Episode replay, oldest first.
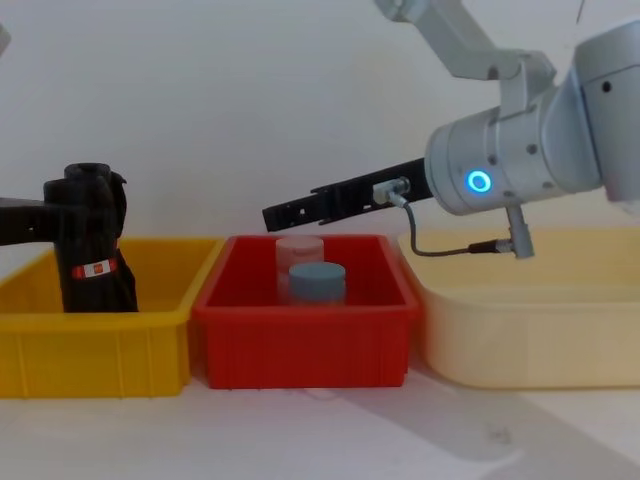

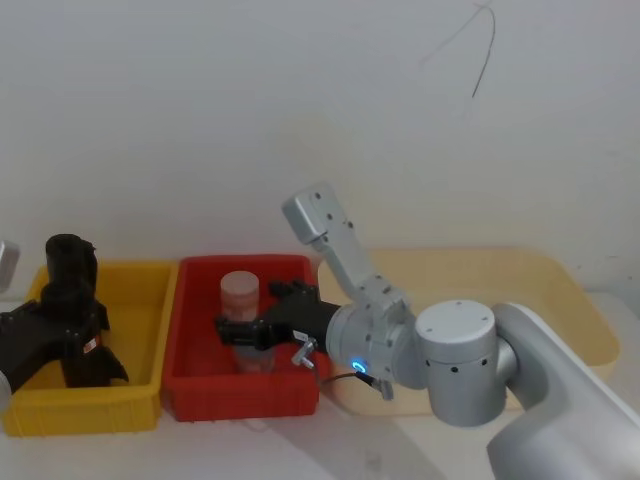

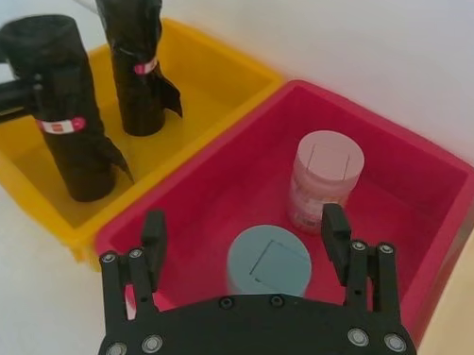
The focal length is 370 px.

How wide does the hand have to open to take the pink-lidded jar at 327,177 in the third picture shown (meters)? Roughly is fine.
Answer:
0.05
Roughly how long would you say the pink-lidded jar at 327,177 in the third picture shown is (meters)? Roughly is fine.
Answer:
0.08
